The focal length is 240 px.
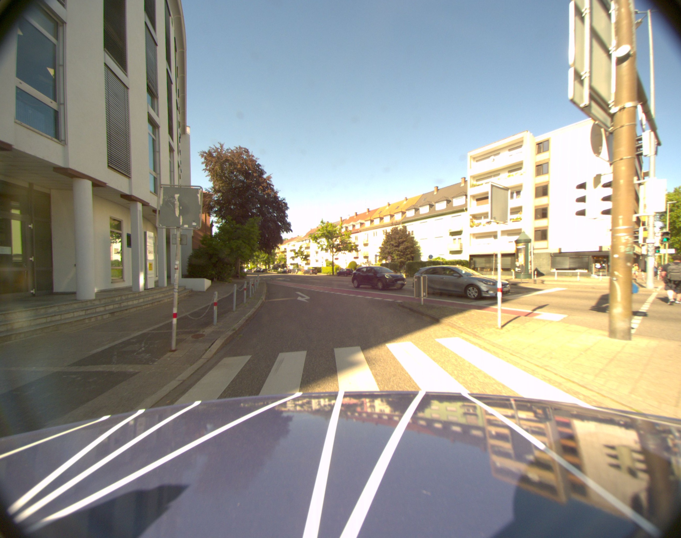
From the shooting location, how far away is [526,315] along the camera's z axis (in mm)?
7260

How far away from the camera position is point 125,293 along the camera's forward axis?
31.6ft

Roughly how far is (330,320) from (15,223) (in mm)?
9952

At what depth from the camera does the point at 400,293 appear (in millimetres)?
13720

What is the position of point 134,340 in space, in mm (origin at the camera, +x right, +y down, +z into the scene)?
(-4701, 1555, 5428)

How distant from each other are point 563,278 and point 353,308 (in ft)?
100

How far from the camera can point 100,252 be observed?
30.2 ft

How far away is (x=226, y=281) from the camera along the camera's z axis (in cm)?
2342

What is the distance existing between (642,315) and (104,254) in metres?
18.5

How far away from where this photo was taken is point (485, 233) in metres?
34.5

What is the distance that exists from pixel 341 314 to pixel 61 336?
7.06 m

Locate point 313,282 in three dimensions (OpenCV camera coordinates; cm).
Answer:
(-304, 116, 2555)

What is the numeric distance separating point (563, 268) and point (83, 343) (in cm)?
4206

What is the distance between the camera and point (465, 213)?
36.2m

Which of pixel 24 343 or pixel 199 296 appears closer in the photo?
pixel 24 343

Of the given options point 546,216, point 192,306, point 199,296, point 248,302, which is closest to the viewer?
point 192,306

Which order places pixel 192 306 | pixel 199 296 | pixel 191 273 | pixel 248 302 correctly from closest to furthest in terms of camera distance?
pixel 192 306 → pixel 248 302 → pixel 199 296 → pixel 191 273

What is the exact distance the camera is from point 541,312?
7.67m

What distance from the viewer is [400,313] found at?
795 cm

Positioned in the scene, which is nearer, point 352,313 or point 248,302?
point 352,313

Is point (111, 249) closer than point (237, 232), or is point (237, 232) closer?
point (111, 249)

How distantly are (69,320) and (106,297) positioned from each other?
305cm

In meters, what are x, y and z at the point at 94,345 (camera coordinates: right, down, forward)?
(-5.24, 1.55, 5.07)
